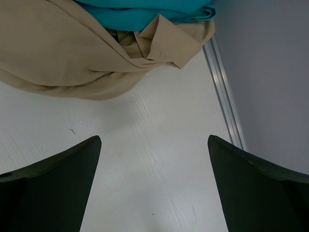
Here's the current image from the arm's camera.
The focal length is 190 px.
gripper axis vs the teal t-shirt at x=144, y=12: inside 0.4 inches? no
Operator question: is the crumpled tan t-shirt at x=67, y=58 on the right of the gripper? no
what's the forward distance to the crumpled tan t-shirt at x=67, y=58 from the fingertips along the gripper's pointing direction 6.9 inches
How much more must the gripper move forward for its fingers to be level with the teal t-shirt at x=144, y=12? 7.8 inches
